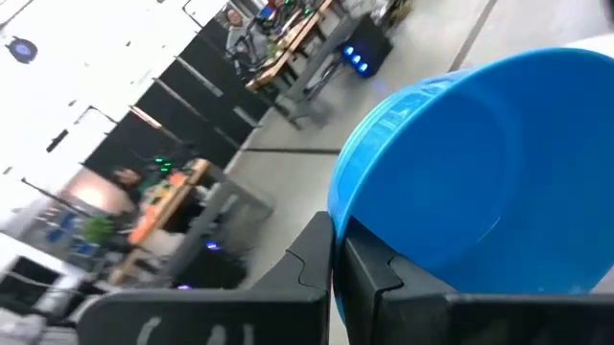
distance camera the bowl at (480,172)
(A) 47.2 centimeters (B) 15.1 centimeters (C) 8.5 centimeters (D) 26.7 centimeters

B

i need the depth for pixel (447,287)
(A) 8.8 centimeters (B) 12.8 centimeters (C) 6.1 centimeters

C

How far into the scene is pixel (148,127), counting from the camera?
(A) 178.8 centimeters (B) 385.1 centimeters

B

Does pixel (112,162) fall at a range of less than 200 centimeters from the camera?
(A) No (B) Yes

A

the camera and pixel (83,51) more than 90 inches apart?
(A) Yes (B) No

A

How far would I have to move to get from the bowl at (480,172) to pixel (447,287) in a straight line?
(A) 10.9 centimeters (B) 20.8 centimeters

A

